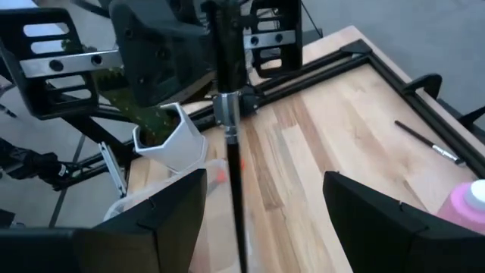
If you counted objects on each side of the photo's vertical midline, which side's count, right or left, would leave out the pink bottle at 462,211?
left
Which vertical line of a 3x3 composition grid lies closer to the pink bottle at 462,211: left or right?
right
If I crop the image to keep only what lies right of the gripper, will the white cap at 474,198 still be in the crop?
yes
